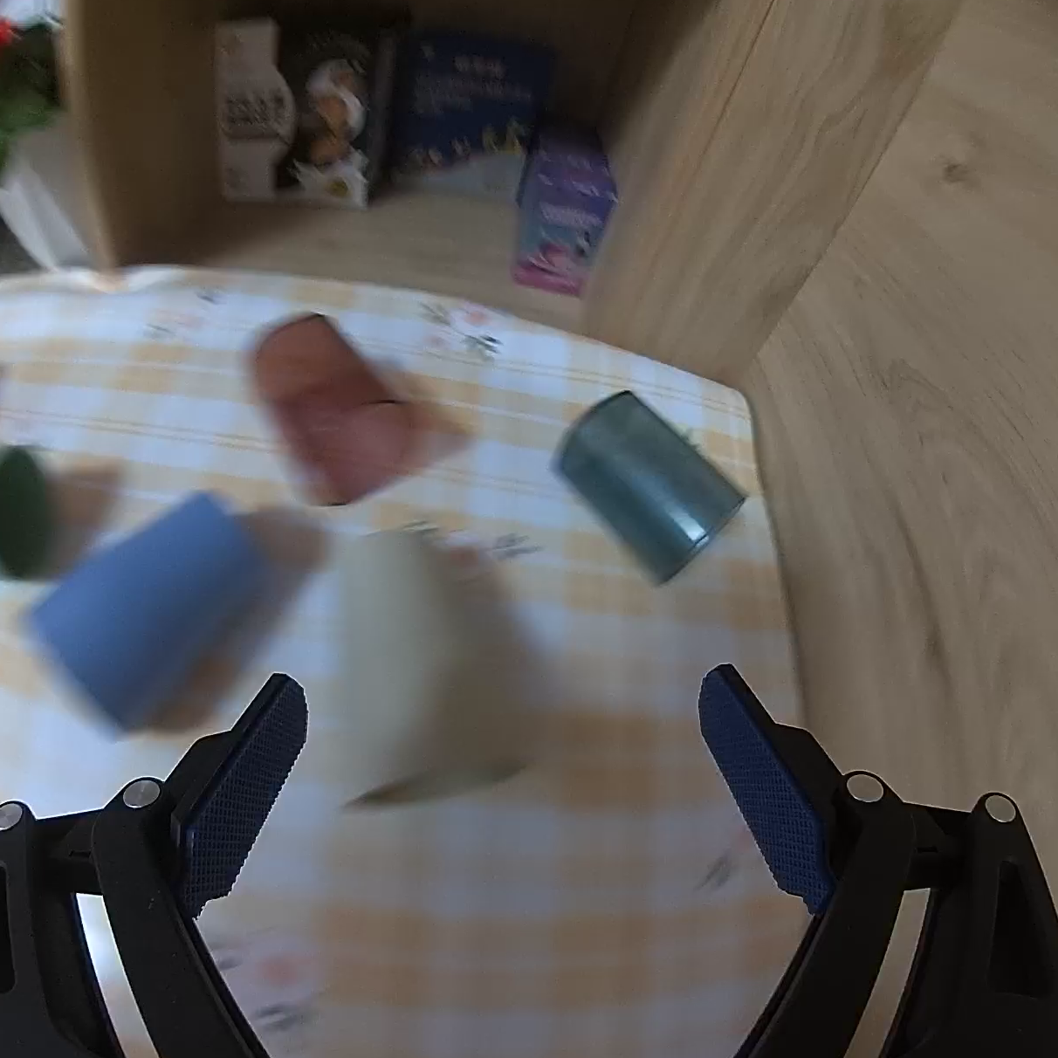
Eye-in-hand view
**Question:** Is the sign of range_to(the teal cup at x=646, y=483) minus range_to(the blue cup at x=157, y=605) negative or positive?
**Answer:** positive

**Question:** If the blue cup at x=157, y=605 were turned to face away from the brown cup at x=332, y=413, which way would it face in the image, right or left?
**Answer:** left

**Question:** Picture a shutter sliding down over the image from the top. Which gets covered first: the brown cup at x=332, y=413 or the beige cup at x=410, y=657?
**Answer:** the brown cup

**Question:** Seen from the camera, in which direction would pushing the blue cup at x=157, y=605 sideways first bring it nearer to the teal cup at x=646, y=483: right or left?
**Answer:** right

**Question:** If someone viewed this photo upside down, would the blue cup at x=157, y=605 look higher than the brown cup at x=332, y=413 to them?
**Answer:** yes

